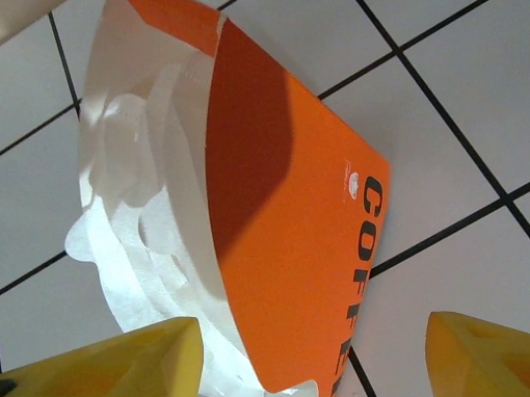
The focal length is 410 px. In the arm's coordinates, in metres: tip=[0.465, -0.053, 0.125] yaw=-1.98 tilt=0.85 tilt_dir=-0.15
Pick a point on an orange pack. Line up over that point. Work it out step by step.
Orange pack: at (283, 201)
Spot straight below the gripper: (376, 333)
Gap right in the picture ≈ -0.012 m
Gap up in the picture ≈ 0.037 m
Picture right, in the arm's axes = (cos(yaw), sin(yaw)) = (cos(-1.98), sin(-1.98)) = (-0.398, -0.917)
Picture up, in the arm's axes = (-sin(yaw), cos(yaw)) = (0.917, -0.398)
Move = gap right × picture right + gap up × picture up = -0.012 × (-0.398, -0.917) + 0.037 × (0.917, -0.398) = (0.039, -0.004) m
Target = tip + move = (0.465, -0.053) + (0.039, -0.004) = (0.504, -0.057) m
Length of the move = √(0.039² + (-0.004)²) = 0.039 m
Already lined up (within 0.02 m)? 0.039 ≥ 0.02, so no
